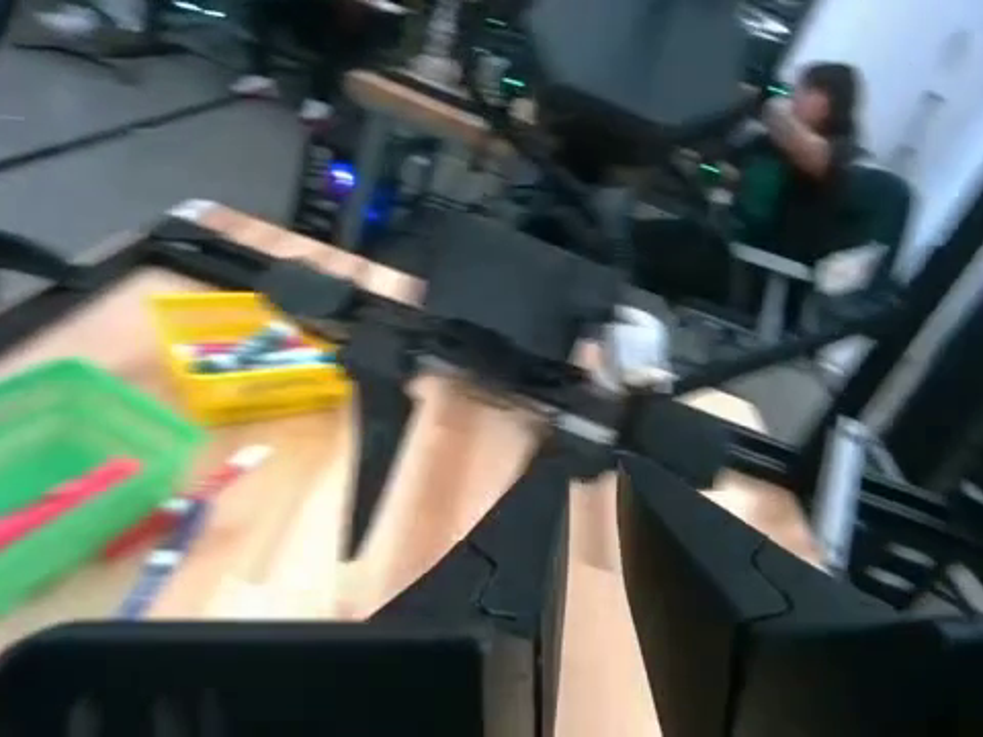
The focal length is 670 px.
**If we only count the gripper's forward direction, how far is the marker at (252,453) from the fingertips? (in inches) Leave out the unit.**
13.5

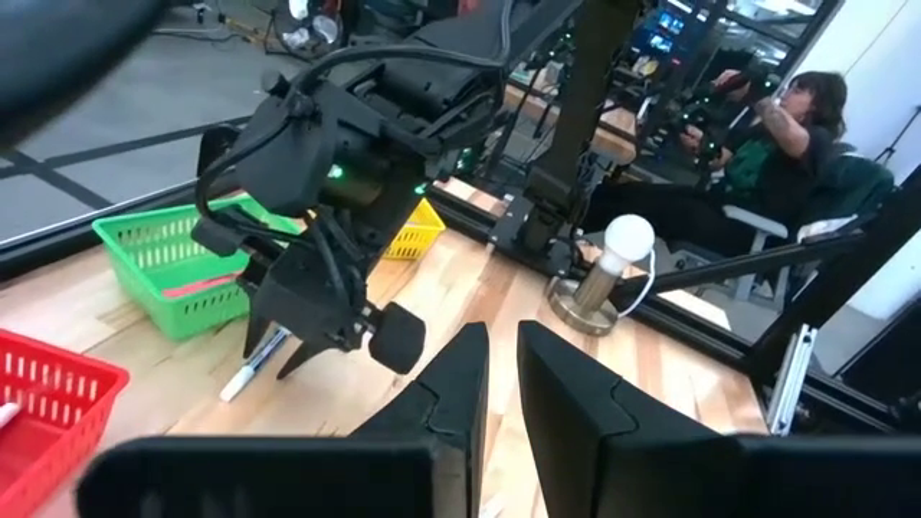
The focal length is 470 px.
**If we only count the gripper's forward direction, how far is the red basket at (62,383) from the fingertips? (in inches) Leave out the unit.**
5.4

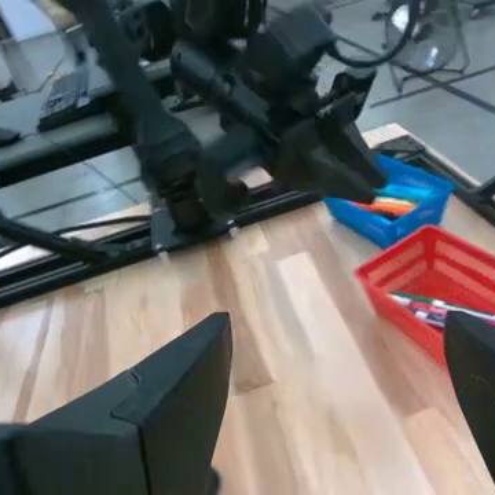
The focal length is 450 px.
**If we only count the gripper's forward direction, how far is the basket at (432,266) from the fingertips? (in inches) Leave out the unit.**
14.8

